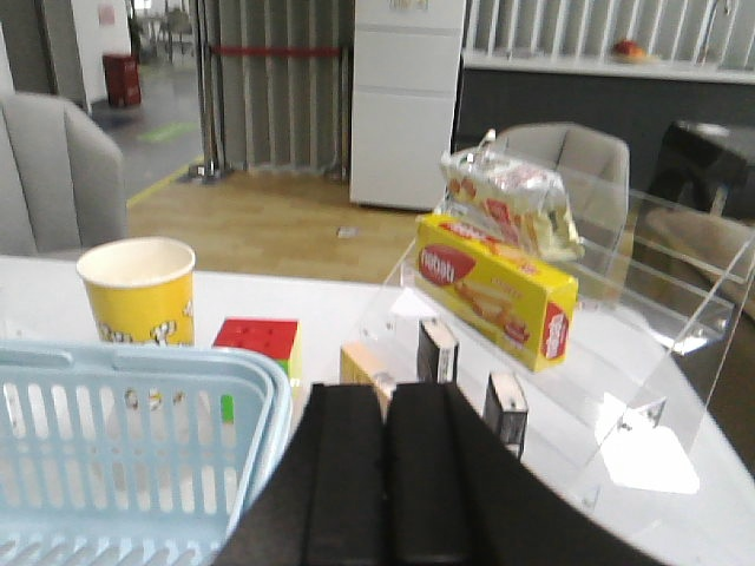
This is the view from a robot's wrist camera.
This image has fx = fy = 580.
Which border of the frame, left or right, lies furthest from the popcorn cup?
right
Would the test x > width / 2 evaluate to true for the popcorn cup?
no
